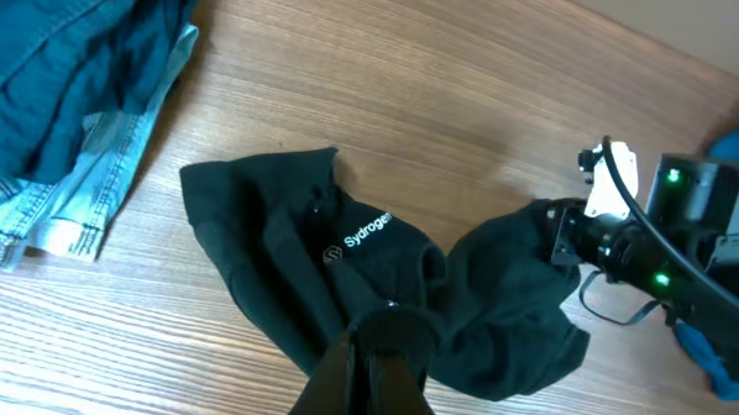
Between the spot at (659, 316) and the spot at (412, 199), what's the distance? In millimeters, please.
406 millimeters.
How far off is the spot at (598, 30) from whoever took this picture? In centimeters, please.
54.7 centimeters.
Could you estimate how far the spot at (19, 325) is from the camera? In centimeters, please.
38.0 centimeters.
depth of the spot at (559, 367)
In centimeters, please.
47.9 centimeters.
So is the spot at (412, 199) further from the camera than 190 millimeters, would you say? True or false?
True.
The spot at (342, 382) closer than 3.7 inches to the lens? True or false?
True.
